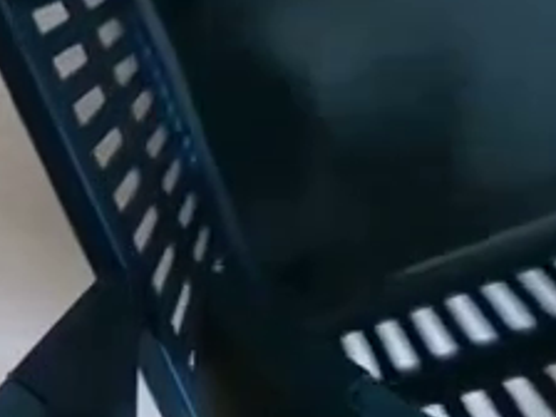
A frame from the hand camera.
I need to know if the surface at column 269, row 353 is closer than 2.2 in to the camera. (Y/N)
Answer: N
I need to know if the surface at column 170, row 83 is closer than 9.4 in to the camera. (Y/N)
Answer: Y
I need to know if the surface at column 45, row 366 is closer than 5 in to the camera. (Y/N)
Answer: Y
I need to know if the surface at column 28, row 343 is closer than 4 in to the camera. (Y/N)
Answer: N
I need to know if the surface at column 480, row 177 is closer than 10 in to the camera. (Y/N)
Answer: Y
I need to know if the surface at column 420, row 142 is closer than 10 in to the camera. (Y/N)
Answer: Y
